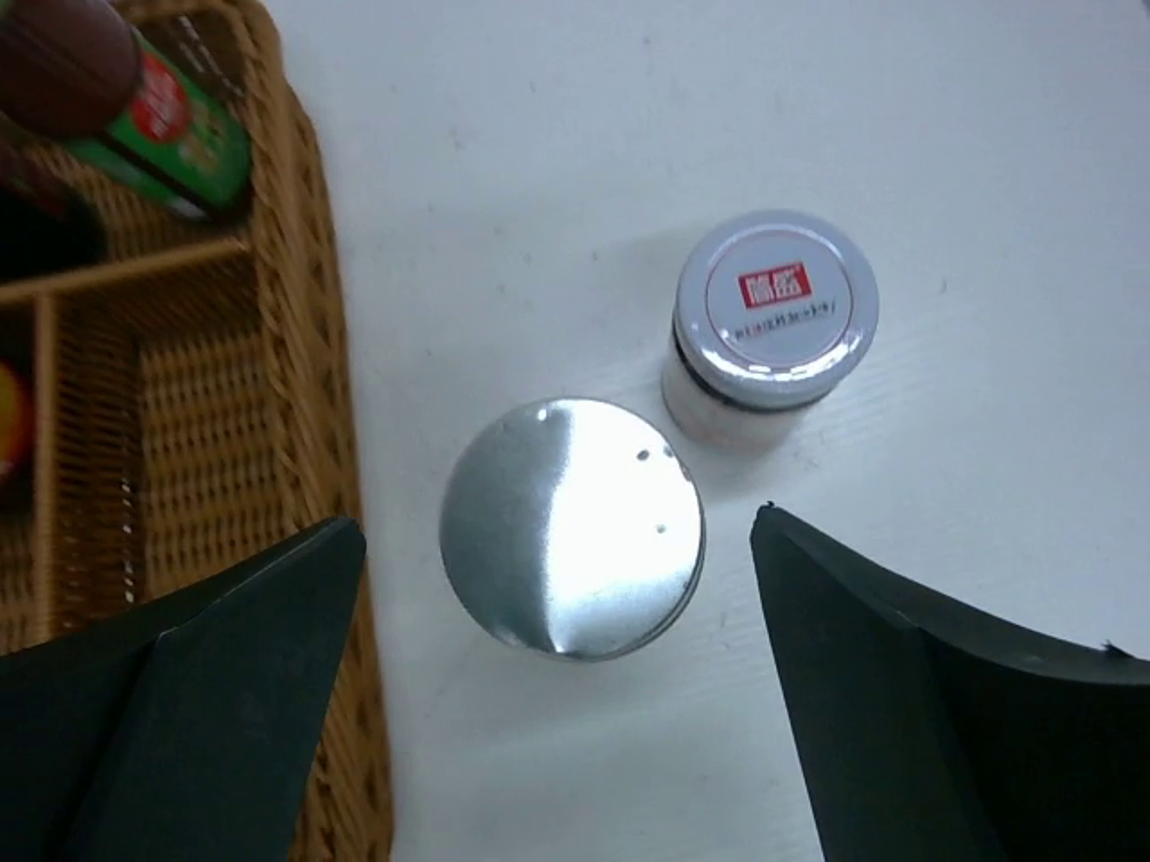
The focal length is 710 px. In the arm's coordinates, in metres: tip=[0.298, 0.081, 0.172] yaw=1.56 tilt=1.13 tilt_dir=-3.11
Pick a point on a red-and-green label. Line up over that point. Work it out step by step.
Red-and-green label: at (176, 148)
Where the gripper would land: (557, 530)
Offset right in the picture ≈ -0.160 m
Offset up in the picture ≈ 0.163 m
Picture right, in the arm's axes = (cos(yaw), sin(yaw)) = (cos(1.56), sin(1.56)) = (0.011, 1.000)
Picture up, in the arm's axes = (-sin(yaw), cos(yaw)) = (-1.000, 0.011)
Move = offset right · picture right + offset up · picture up = -0.160 · (0.011, 1.000) + 0.163 · (-1.000, 0.011) = (-0.165, -0.158) m
New position = tip + move = (0.298, 0.081) + (-0.165, -0.158) = (0.133, -0.077) m
Length of the move = √((-0.165)² + (-0.158)²) = 0.228 m
Lined up before moving (within 0.02 m)? 0.228 ≥ 0.02, so no
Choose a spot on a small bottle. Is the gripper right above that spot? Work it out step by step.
Small bottle: at (777, 304)
Where the gripper would land: (557, 530)
Offset right in the picture ≈ 0.061 m
Offset up in the picture ≈ 0.074 m
Picture right, in the arm's axes = (cos(yaw), sin(yaw)) = (cos(1.56), sin(1.56)) = (0.011, 1.000)
Picture up, in the arm's axes = (-sin(yaw), cos(yaw)) = (-1.000, 0.011)
Move = offset right · picture right + offset up · picture up = 0.061 · (0.011, 1.000) + 0.074 · (-1.000, 0.011) = (-0.073, 0.062) m
New position = tip + move = (0.298, 0.081) + (-0.073, 0.062) = (0.225, 0.143) m
Length of the move = √((-0.073)² + 0.062²) = 0.096 m
Lined up (within 0.02 m)? 0.096 ≥ 0.02, so no
